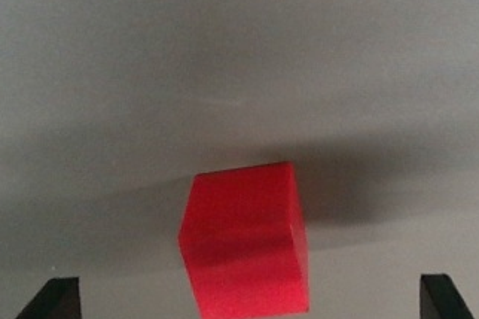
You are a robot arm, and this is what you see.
> The red cube: how far in front of the fingers, along the direction the hand points? I need it in centimetres.
About 1.1 cm, forward only.
> Across and up/down, how far is the red cube from where the TCP is pointing? I need it in centimetres.
I'd say 0.3 cm left and 0.6 cm up.
